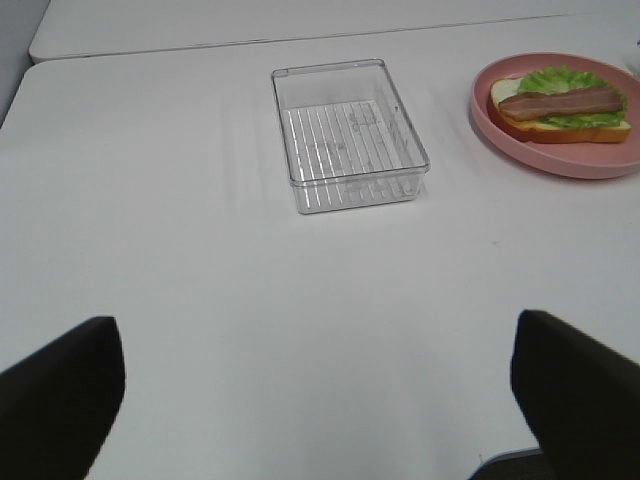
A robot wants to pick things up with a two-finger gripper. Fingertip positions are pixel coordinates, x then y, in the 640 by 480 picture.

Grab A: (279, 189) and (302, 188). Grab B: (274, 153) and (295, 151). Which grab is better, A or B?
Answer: B

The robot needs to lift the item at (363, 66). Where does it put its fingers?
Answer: [[270, 146], [295, 143]]

